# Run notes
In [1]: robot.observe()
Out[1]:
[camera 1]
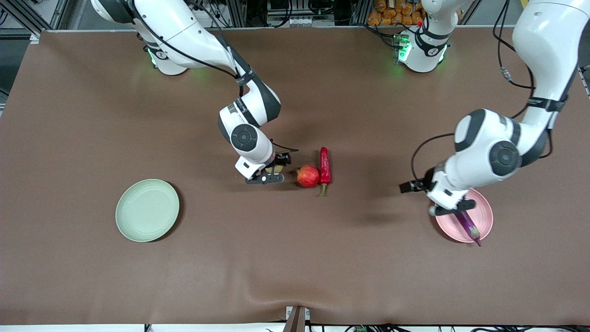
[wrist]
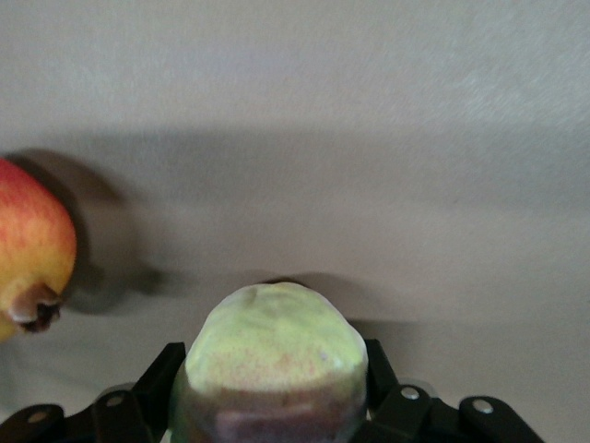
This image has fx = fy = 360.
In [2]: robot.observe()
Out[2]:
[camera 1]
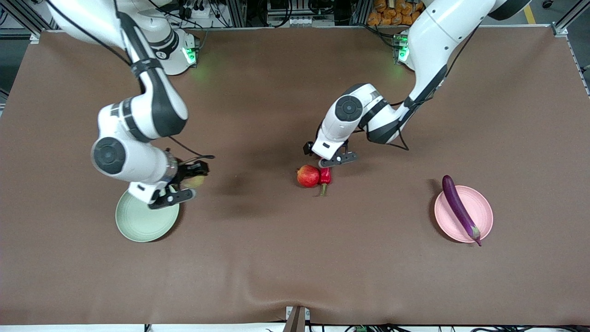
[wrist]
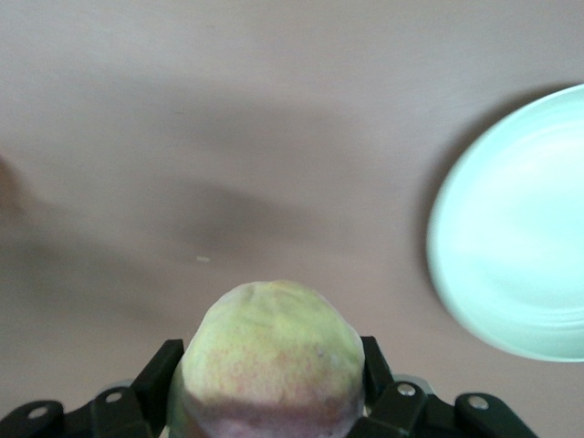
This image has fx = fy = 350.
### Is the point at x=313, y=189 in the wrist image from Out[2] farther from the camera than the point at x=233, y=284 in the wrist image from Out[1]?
yes

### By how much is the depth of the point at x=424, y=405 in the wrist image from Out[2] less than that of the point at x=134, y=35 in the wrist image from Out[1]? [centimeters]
3.6

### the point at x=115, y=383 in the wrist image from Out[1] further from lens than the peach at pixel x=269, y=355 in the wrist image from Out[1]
yes

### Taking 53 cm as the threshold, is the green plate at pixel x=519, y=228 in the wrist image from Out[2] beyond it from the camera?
no

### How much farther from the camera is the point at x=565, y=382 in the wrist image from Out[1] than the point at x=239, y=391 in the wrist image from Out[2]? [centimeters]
4.9

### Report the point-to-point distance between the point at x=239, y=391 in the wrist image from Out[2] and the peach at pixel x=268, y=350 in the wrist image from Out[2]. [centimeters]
1.4

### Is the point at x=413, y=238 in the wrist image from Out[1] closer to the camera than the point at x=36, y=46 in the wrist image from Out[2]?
yes

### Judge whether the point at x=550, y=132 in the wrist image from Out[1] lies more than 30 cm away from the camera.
no

